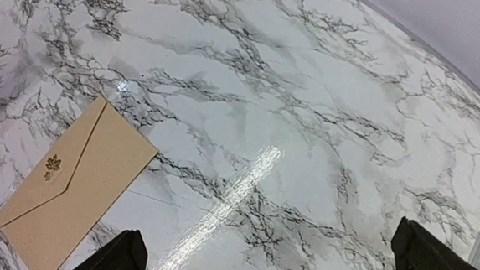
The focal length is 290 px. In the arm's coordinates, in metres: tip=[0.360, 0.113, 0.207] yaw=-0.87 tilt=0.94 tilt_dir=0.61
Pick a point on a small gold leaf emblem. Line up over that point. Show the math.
Small gold leaf emblem: at (53, 165)
Spot straight below the gripper: (239, 244)
Offset right in the image ≈ -0.225 m
Offset up in the image ≈ 0.067 m
Image right, in the arm's axes = (cos(yaw), sin(yaw)) = (cos(-0.87), sin(-0.87)) = (0.645, -0.764)
Image up, in the arm's axes = (-sin(yaw), cos(yaw)) = (0.764, 0.645)
Move = offset right × image right + offset up × image up = -0.225 × (0.645, -0.764) + 0.067 × (0.764, 0.645) = (-0.094, 0.215) m
Target = tip + move = (0.360, 0.113) + (-0.094, 0.215) = (0.266, 0.328) m
Distance to move = √((-0.094)² + 0.215²) = 0.235 m
Lined up to begin with (within 0.02 m)? 0.235 ≥ 0.02, so no
